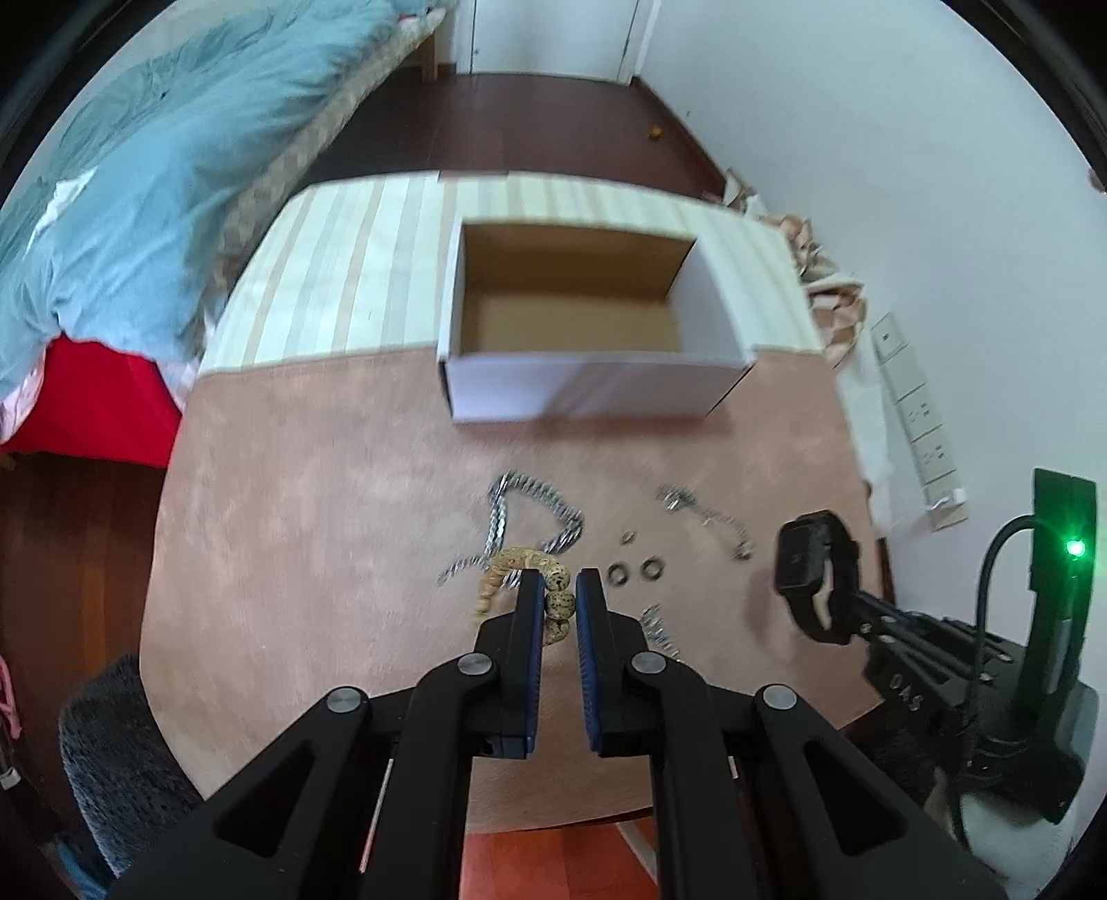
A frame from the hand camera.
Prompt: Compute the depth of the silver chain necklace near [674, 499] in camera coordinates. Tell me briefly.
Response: Approximately 271 mm.

